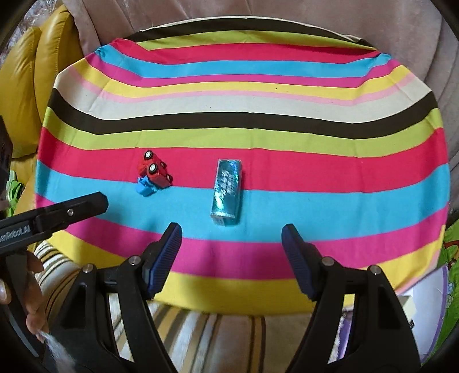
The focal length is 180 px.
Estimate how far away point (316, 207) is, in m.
0.201
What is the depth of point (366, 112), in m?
0.277
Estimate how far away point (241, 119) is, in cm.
28.8
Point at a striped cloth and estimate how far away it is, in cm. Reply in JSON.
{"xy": [335, 134], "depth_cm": 26.6}
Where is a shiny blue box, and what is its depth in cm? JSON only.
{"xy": [227, 187], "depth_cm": 18.4}
